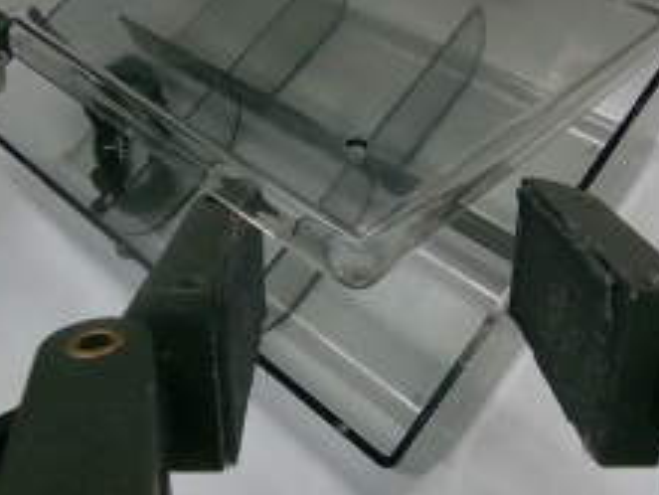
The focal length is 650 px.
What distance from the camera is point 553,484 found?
0.156 m

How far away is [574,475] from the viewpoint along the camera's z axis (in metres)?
0.156

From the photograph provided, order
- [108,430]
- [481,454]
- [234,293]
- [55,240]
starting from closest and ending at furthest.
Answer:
[108,430] → [234,293] → [481,454] → [55,240]

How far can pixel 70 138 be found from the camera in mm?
245

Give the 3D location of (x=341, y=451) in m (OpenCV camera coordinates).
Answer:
(0.003, 0.054, 0.175)

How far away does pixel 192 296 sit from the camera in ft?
0.239

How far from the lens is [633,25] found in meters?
0.148

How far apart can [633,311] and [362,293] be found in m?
0.122

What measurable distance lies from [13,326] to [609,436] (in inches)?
8.02

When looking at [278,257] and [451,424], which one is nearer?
[451,424]

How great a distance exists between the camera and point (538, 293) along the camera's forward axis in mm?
91

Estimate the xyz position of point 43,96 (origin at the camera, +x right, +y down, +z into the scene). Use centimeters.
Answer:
(-10.4, -5.5, 23.7)

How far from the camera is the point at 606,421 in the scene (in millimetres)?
76

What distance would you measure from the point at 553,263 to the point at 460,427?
3.64 inches

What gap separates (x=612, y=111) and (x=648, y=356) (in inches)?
5.31

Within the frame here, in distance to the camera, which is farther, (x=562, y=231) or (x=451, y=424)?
(x=451, y=424)

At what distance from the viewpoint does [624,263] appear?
7.3 centimetres

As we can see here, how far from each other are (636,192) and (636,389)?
12.1 cm

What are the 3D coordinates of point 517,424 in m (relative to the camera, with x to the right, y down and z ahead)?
(0.048, 0.045, 0.164)

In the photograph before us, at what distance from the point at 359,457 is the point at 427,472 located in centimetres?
1.8

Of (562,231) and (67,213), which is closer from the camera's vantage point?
(562,231)

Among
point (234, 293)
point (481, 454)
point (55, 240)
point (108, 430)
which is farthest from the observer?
point (55, 240)

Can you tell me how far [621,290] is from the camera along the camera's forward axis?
0.071m
